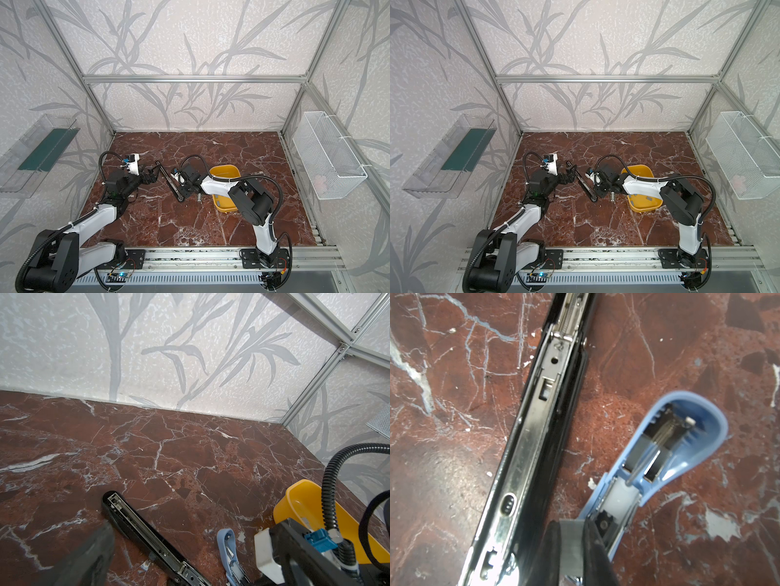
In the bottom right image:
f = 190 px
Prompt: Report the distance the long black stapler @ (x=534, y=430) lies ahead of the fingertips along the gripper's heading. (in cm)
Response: ~2.4 centimeters.

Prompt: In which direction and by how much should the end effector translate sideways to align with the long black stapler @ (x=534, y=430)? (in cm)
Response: Left by 1.7 centimeters.

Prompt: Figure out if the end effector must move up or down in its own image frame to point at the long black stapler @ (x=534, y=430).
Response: Up.

